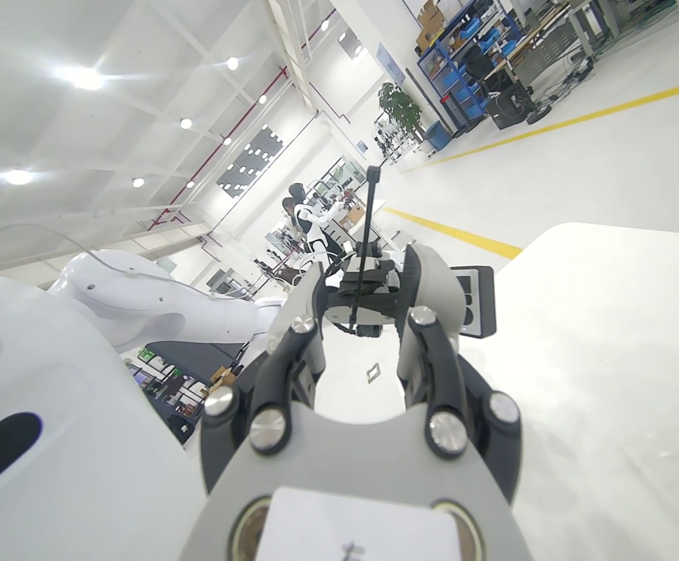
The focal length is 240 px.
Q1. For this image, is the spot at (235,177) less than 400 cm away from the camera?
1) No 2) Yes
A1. 1) No

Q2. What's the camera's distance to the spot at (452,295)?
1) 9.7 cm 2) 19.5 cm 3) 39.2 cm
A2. 1) 9.7 cm

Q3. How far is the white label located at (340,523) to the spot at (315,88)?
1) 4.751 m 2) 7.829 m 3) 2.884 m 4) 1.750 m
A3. 2) 7.829 m

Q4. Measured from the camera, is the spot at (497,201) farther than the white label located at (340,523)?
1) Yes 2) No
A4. 1) Yes

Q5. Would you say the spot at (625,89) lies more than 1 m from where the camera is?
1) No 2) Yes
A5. 2) Yes

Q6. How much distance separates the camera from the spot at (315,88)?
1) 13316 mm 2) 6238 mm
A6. 2) 6238 mm

